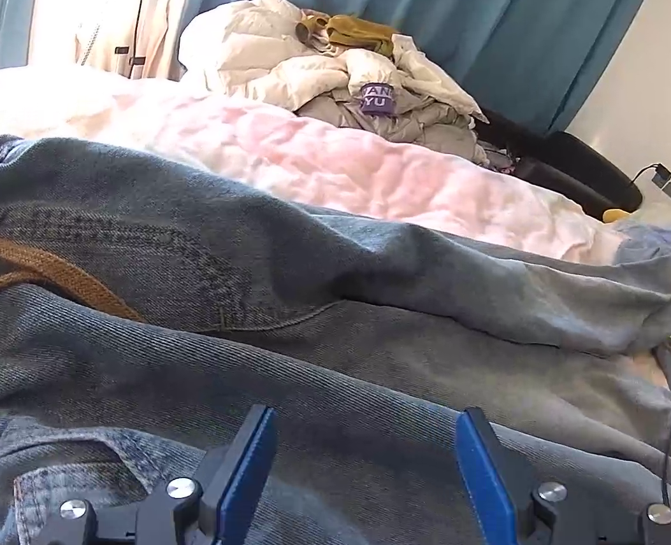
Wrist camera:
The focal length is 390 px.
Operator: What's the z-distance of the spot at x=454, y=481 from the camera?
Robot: Along the camera's viewing axis, the spot at x=454, y=481 is 147 mm out.
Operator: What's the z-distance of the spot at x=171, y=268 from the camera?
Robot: Along the camera's viewing axis, the spot at x=171, y=268 is 160 mm out.
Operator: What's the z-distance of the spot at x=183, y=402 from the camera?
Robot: Along the camera's viewing axis, the spot at x=183, y=402 is 134 mm out.
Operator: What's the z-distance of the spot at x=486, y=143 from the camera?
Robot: Along the camera's viewing axis, the spot at x=486, y=143 is 1531 mm out.
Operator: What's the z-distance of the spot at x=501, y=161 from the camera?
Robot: Along the camera's viewing axis, the spot at x=501, y=161 is 1469 mm out.
